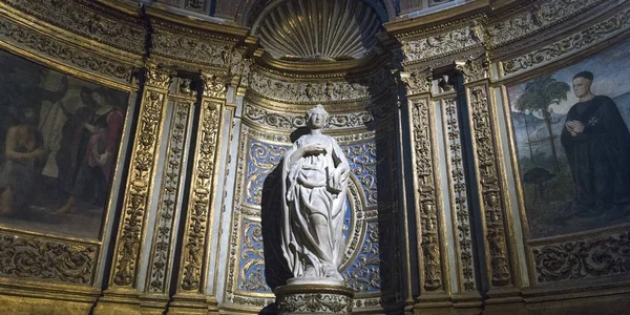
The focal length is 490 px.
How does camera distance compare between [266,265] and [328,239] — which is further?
[266,265]

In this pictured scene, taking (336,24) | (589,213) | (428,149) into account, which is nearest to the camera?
(589,213)

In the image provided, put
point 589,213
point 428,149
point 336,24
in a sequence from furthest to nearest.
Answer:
point 336,24
point 428,149
point 589,213

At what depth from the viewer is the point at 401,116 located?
833 centimetres

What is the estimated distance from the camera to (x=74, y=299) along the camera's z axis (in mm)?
6555

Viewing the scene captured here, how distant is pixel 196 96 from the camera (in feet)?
27.9

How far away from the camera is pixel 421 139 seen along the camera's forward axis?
788cm

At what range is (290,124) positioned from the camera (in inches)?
372

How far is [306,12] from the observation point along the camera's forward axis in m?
10.4

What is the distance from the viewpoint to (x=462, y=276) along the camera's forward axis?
6844 millimetres

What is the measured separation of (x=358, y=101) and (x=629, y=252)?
5.04 meters

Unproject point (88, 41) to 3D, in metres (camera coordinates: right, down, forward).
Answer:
(-3.63, -1.86, 7.95)

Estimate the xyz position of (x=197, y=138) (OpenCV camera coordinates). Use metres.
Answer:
(-1.91, -0.32, 8.07)

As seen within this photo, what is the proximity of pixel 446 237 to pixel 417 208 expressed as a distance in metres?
0.61

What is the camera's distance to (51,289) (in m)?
6.43

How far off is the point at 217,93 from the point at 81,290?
3685 mm

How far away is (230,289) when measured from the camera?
7.80 m

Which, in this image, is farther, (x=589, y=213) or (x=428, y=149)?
(x=428, y=149)

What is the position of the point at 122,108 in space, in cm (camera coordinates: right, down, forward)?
(-311, -79, 800)

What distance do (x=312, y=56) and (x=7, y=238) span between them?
20.9 ft

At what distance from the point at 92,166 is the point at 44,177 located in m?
0.68

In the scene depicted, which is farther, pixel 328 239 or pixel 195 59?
pixel 195 59

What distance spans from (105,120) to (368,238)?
4636mm
